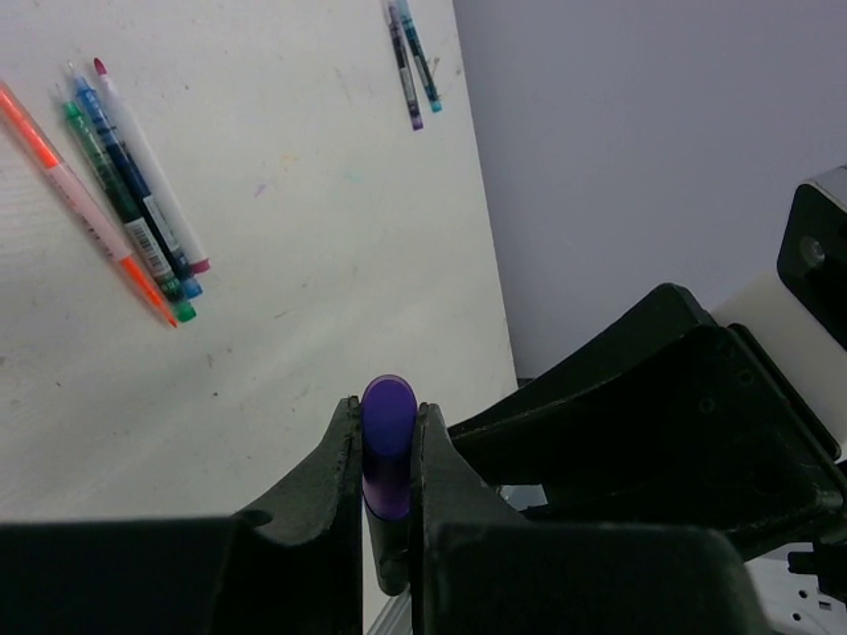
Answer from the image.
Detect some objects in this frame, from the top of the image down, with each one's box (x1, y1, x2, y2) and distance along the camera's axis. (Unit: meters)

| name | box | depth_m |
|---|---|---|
| blue pen | [396, 0, 442, 112] | 0.508 |
| purple pen | [384, 0, 424, 131] | 0.500 |
| white marker | [94, 58, 210, 274] | 0.248 |
| blue pen | [69, 62, 202, 298] | 0.251 |
| orange marker | [0, 82, 177, 327] | 0.230 |
| green pen | [62, 101, 196, 323] | 0.243 |

